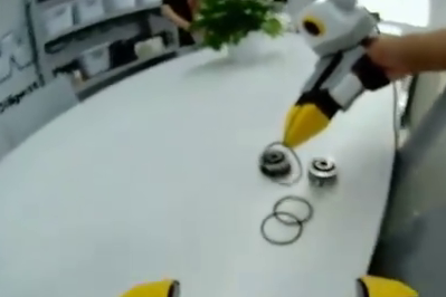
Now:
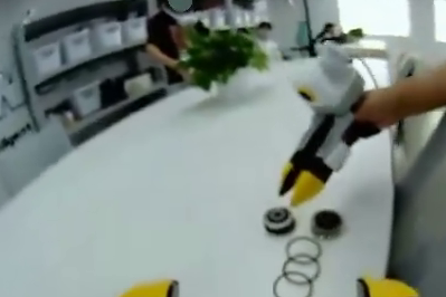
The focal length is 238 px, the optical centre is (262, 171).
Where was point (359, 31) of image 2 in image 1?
[376, 16]
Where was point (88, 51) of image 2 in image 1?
[101, 12]
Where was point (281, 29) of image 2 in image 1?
[297, 4]
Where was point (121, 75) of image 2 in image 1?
[132, 37]
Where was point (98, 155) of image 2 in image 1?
[103, 107]
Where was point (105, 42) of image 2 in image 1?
[119, 5]
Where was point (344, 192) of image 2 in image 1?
[345, 149]
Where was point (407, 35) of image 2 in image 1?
[425, 25]
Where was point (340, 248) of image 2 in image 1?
[334, 198]
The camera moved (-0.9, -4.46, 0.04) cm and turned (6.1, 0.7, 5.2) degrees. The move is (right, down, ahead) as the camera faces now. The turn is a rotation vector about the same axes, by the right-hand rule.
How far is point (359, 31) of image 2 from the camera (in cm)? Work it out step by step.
Same point in image 1: (376, 16)
Lens distortion: too large to triangulate
Depth ~ 334.1 cm
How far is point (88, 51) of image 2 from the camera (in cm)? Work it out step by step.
Same point in image 1: (101, 12)
Lens distortion: too large to triangulate
Depth ~ 152.3 cm
